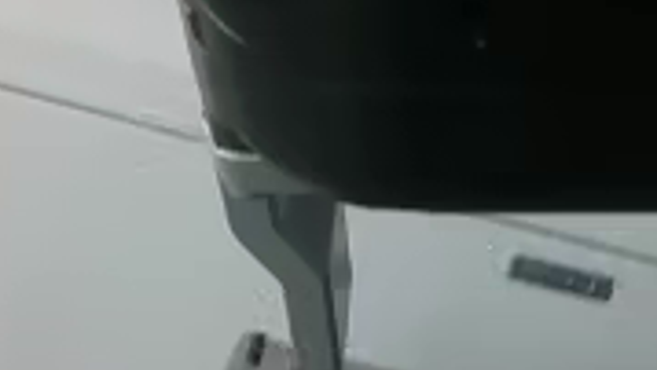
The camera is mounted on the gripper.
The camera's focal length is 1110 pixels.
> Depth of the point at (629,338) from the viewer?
It's about 1180mm away.
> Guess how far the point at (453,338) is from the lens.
Close to 1192mm.
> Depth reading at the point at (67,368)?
About 1230mm.
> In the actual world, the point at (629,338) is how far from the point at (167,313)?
Roughly 500mm in a straight line.
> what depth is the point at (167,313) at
Somewhere near 1207mm.
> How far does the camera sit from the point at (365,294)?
1189mm.
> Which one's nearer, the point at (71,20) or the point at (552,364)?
The point at (552,364), I think.
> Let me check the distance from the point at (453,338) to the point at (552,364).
Best guess: 114mm.
